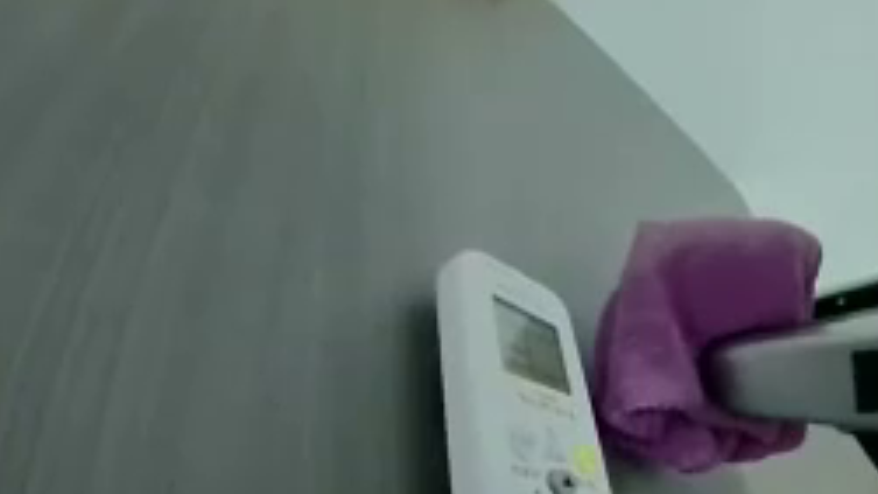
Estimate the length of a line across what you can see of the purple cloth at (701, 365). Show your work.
True span ≈ 9.1 cm
Opposite edges: (691, 472), (716, 217)
Apparent span = sqrt((716 - 691)^2 + (472 - 217)^2) = 256 px
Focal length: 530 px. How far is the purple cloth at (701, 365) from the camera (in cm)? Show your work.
Distance from the camera = focal length * true span / apparent span = 530 * 9.1 / 256 = 18.8 cm
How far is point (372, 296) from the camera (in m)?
0.139
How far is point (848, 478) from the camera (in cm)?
45.3
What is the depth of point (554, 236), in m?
0.239
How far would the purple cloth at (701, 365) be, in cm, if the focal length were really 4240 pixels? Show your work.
Distance from the camera = focal length * true span / apparent span = 4240 * 9.1 / 256 = 150.7 cm
